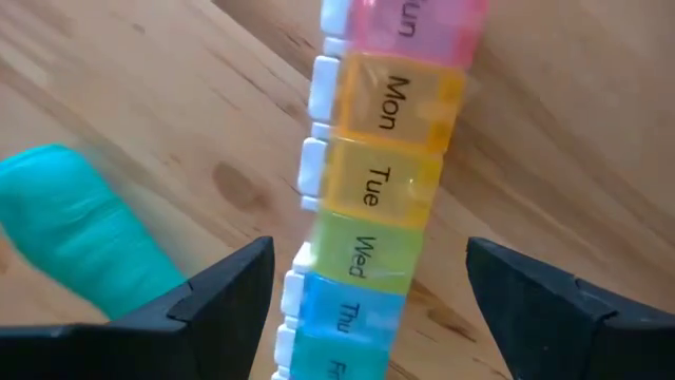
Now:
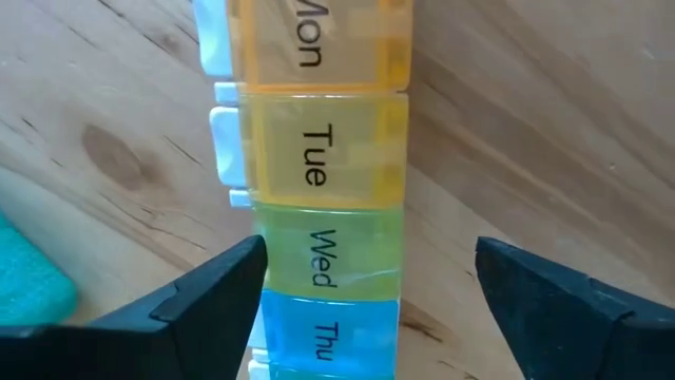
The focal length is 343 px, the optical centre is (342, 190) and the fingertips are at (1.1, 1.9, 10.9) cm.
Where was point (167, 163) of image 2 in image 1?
[276, 194]
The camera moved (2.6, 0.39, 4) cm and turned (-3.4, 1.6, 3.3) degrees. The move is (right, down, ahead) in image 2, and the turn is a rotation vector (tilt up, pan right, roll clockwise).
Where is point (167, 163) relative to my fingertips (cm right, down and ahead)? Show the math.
Match in image 1: (276, 194)
Lens distortion: small
Corrected for the turn = (276, 194) rotated by (3.4, -1.6, -3.3) degrees = (266, 178)
Shift in x = 266 - 167 = 99 px
Pixels from centre = 266 - 342 = -76 px
Depth = (focal length × move right - pixels from centre × move ahead) / shift = (343 × 2.6 - (-76) × 4) / 99 = (891.8 - (-304)) / 99 = 1195.8 / 99 = 12.1 cm
Right of the camera = (x - centre x) × depth / focal length = (167 - 342) × 12.1 / 343 = -6.2 cm
Down from the camera = (y - centre y) × depth / focal length = (163 - 190) × 12.1 / 343 = -1.0 cm
From the fingertips = (right, down, depth) - fingertips = (-6.2, -1.0, 12.1) - (1.1, 1.9, 10.9) = (-7.3, -2.9, 1.2) cm
Between the fingers? no
